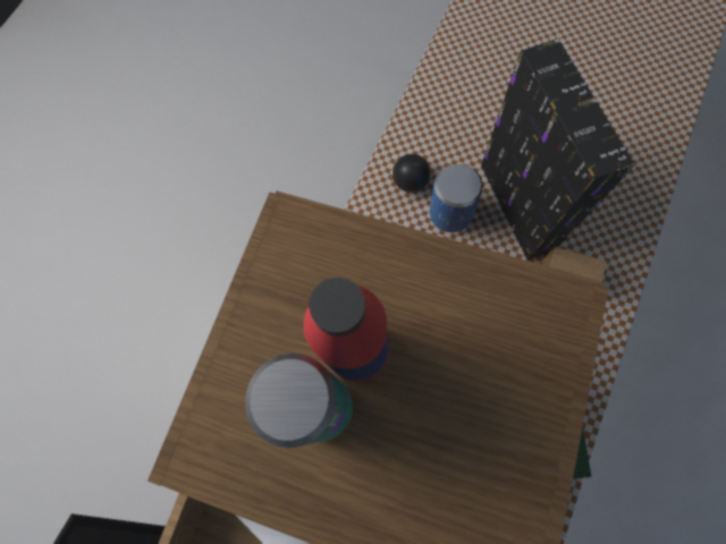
Ranking the box at (550,150) and the surface at (230,290) by depth, the farther comes out as the box at (550,150).
The image puts the can at (455,197) at a depth of twenty-nine inches.
In this photo, of the bottle at (343,317) and the ball at (411,172), the more distant one is the ball.
The estimated depth of the surface at (532,175) from the camera is twenty-seven inches.
In this photo, of the surface at (289,241) and the surface at (140,1), the one closer to the camera is the surface at (289,241).
From the viewpoint of this photo, the surface at (348,156) is sixty-seven inches away.
